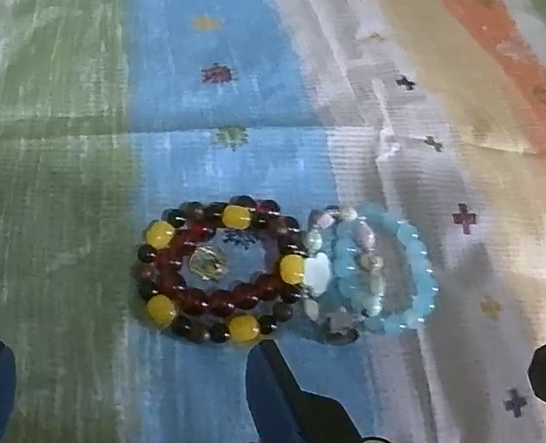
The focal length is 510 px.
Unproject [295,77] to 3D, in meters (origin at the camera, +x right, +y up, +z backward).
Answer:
(0.018, 0.096, -0.339)

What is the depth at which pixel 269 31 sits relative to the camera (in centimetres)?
36.1

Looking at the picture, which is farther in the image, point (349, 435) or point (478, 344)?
point (478, 344)

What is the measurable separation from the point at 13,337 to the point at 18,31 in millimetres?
220

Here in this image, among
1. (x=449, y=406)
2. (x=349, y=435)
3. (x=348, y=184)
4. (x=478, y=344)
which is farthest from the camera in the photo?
(x=348, y=184)

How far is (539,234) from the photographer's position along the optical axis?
32.6cm

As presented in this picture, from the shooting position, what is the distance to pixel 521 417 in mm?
248

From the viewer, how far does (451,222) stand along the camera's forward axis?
304mm

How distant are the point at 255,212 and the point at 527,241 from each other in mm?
193

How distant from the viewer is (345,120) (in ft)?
1.07

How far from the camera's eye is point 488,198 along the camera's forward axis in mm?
324

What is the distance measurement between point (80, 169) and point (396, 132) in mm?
202

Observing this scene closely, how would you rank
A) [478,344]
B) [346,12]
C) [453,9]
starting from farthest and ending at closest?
[453,9], [346,12], [478,344]

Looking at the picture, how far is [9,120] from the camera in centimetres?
26.6

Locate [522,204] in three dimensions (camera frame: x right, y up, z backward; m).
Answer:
(0.180, 0.012, -0.334)

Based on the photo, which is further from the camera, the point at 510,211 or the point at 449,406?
the point at 510,211

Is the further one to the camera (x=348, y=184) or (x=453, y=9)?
(x=453, y=9)

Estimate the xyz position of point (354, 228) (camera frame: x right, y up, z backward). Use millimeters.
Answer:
(46, -4, -283)

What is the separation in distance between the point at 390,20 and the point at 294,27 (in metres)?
0.10

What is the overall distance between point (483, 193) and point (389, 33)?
0.16m

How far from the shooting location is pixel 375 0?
42.3cm

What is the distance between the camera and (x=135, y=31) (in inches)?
12.95

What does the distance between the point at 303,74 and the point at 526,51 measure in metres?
0.30
